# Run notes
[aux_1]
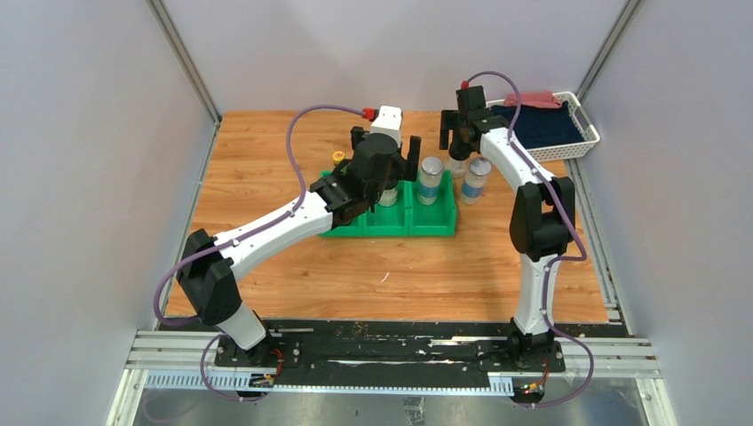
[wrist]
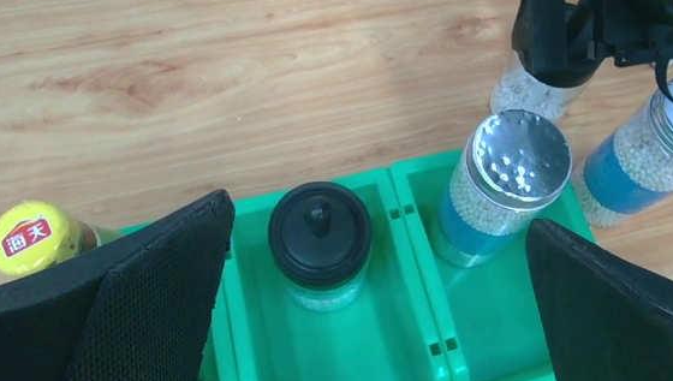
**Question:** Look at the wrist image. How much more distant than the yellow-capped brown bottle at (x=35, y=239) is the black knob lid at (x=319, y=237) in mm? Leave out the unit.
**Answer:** 75

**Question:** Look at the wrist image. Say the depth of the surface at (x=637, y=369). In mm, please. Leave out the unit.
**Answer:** 88

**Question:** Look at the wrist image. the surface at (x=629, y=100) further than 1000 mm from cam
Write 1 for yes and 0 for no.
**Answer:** 0

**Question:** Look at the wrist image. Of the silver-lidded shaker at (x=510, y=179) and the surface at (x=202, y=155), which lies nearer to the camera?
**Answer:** silver-lidded shaker at (x=510, y=179)

